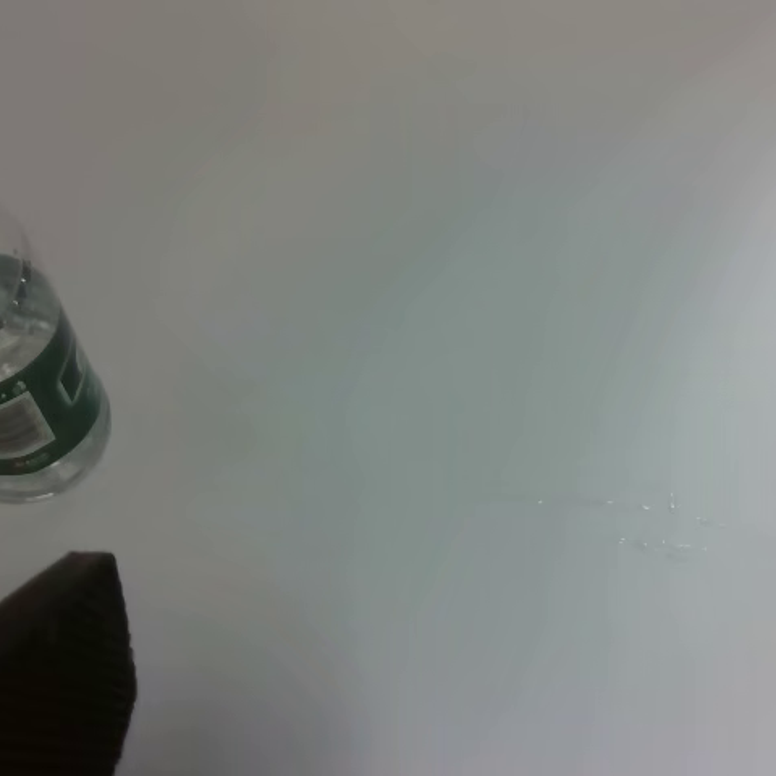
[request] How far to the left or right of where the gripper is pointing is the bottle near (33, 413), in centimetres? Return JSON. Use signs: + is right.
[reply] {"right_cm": -14.4}
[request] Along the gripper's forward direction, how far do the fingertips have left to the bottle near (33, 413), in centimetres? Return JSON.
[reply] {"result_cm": 20.6}
